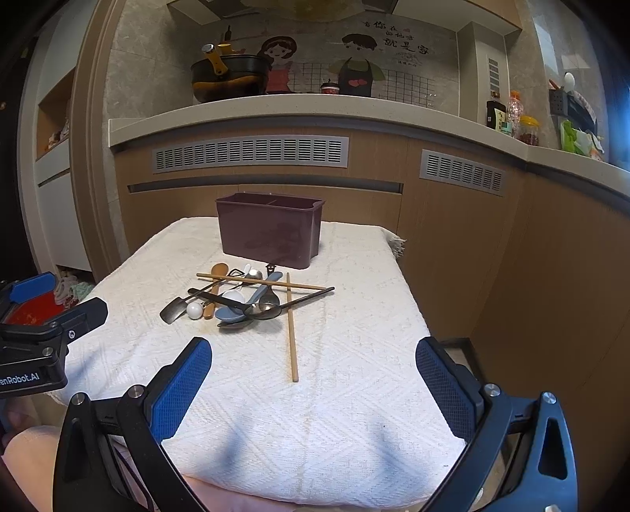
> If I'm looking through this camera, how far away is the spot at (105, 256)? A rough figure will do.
62 centimeters
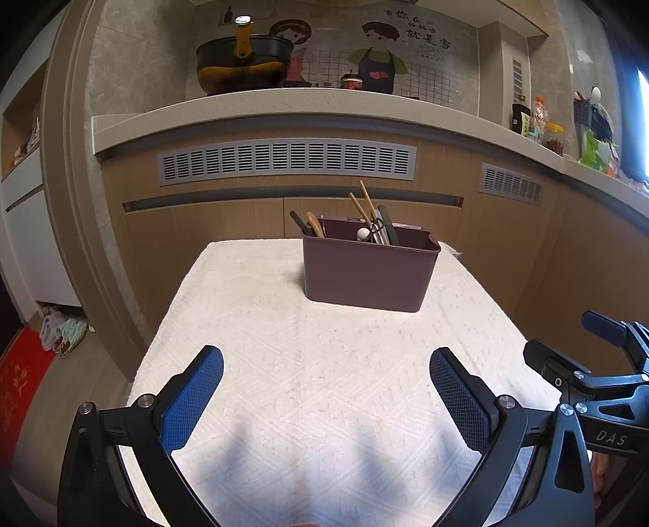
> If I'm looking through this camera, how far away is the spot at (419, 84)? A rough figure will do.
82 centimeters
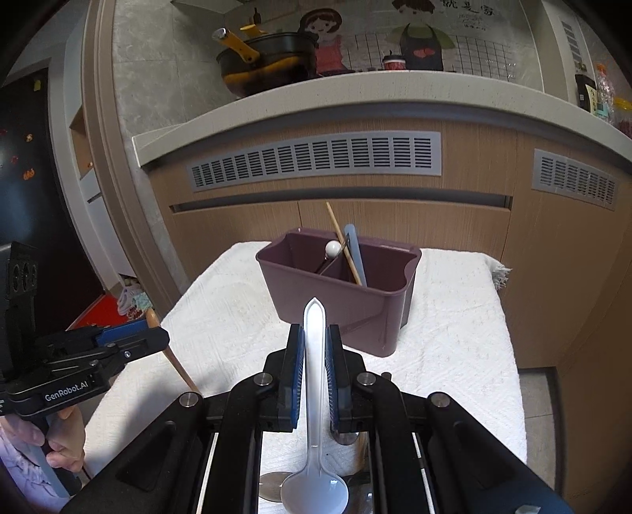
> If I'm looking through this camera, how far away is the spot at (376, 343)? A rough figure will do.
26 centimeters
